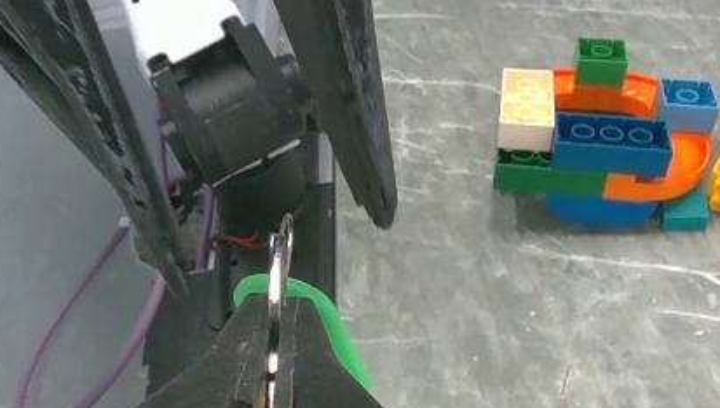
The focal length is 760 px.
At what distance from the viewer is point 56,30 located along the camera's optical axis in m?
0.119

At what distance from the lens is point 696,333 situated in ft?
1.407

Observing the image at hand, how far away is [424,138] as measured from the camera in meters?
0.560

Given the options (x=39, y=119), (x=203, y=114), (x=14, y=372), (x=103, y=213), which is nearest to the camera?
(x=203, y=114)

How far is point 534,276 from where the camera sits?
470 millimetres

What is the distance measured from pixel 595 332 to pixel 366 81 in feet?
1.126

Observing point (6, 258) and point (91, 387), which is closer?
point (91, 387)

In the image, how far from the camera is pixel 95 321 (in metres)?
0.503

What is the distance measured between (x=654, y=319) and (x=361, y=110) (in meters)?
0.353

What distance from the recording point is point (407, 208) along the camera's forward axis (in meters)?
0.521

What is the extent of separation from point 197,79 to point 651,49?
0.344 metres

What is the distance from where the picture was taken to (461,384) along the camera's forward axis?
0.434 metres

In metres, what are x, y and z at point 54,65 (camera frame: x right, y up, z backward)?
(-0.050, 0.023, -0.121)

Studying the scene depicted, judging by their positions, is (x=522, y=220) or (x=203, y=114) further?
(x=522, y=220)

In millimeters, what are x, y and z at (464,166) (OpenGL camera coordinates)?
(72, 26, -535)

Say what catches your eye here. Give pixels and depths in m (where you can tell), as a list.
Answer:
- toy bricks (602, 143): 0.447 m
- keyring (271, 361)

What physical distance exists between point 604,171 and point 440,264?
114mm

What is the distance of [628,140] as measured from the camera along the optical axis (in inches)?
17.58
